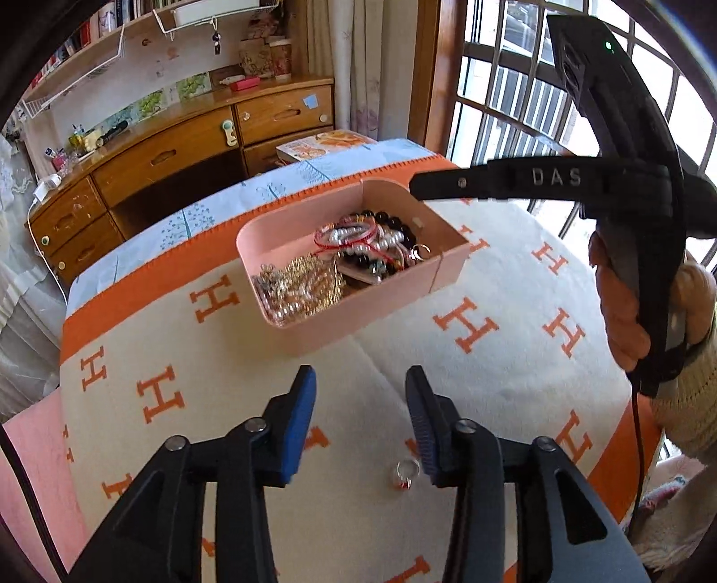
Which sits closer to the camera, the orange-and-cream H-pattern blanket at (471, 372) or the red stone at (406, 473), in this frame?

The red stone

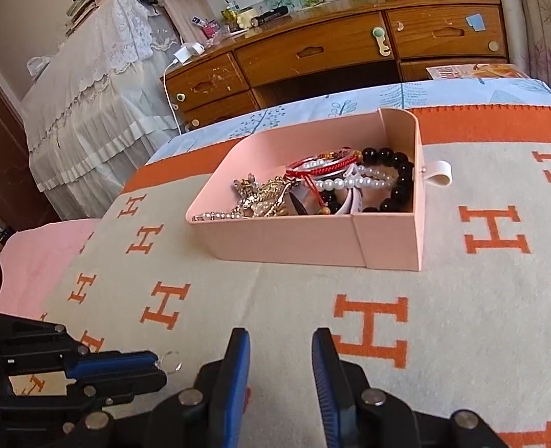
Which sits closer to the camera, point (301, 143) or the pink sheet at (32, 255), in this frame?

Point (301, 143)

